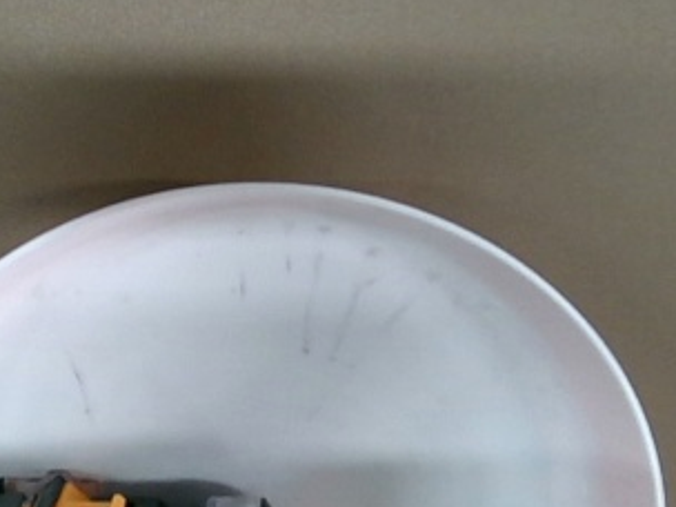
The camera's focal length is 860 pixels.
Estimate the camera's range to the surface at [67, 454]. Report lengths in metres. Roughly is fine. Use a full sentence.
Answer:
The surface at [67, 454] sits 0.20 metres from the camera.
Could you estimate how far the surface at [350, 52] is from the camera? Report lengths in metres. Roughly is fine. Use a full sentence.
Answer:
From the viewpoint of this photo, the surface at [350, 52] is 0.18 metres away.
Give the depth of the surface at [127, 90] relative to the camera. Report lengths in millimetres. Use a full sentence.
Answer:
The distance from the camera to the surface at [127, 90] is 179 millimetres.
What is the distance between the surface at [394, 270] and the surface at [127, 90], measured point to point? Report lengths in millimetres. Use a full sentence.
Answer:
In the real scene, the surface at [394, 270] and the surface at [127, 90] are separated by 69 millimetres, point to point.
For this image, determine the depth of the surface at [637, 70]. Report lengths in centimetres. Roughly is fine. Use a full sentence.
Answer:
The distance between the lens and the surface at [637, 70] is 19 centimetres.
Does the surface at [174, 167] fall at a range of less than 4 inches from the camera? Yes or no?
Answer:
no
